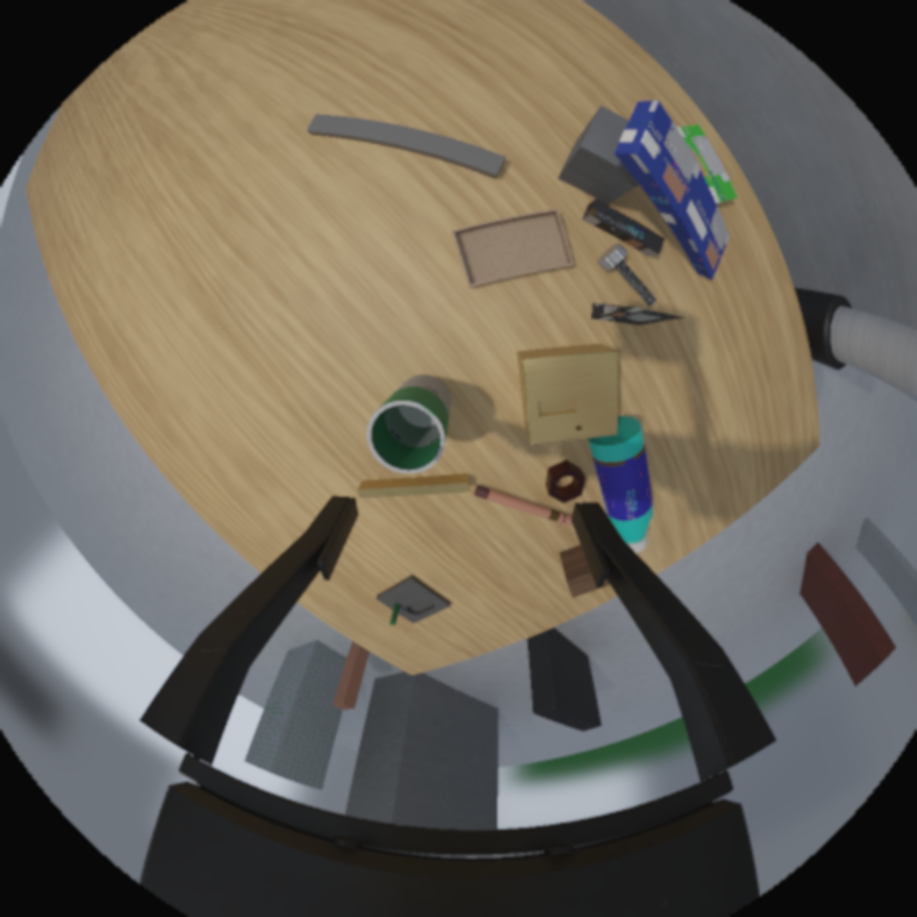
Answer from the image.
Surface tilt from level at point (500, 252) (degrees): 0°
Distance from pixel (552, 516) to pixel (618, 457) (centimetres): 10 centimetres
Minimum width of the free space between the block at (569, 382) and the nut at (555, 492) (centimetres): 4 centimetres
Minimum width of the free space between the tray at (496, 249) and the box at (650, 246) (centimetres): 2 centimetres
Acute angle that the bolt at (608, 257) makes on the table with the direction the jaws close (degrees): 39°
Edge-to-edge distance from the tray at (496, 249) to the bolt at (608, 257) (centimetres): 2 centimetres
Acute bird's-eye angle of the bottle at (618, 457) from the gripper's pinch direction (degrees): 65°
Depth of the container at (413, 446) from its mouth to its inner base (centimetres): 7 centimetres
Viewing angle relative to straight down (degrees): 28°
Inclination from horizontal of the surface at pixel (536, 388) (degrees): 0°
